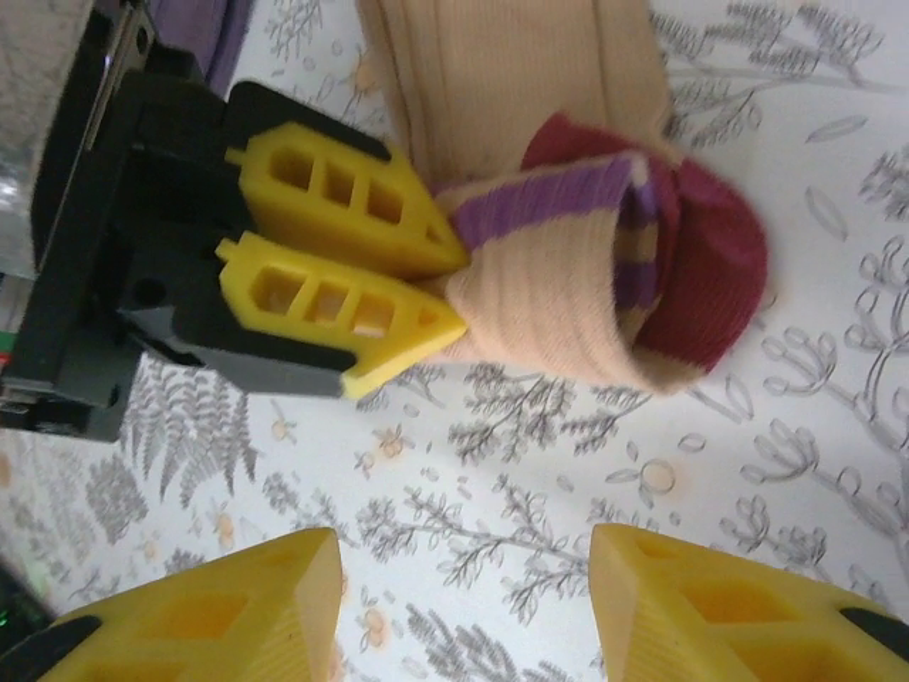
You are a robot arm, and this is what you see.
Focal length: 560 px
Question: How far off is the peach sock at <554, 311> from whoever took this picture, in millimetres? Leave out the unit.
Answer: 122

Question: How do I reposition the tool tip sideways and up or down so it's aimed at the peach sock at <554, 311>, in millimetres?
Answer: right by 20, up by 26

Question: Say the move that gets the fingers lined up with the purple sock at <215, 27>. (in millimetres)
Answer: left by 103, up by 94

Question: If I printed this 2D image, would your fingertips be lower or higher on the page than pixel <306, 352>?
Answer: lower

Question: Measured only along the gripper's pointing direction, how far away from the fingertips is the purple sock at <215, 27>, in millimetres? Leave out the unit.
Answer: 199

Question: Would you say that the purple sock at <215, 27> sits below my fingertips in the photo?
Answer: no

